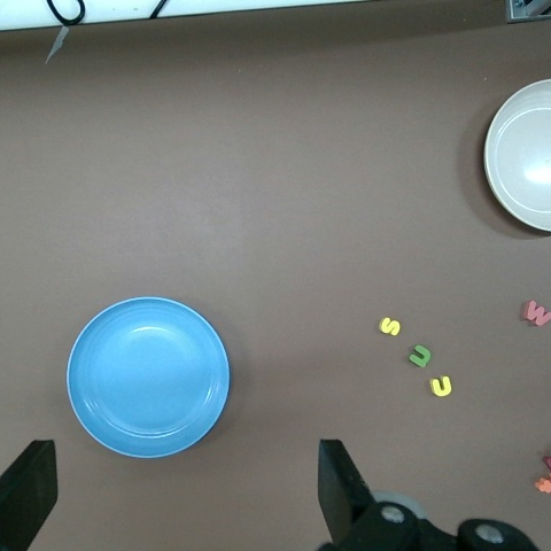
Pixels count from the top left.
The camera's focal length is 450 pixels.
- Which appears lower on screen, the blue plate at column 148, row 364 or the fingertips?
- the fingertips
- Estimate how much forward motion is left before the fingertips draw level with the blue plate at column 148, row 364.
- about 39.5 cm
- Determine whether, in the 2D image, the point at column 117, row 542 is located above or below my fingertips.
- below
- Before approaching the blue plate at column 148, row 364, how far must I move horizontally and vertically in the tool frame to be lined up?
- left: 7.7 cm, down: 7.9 cm
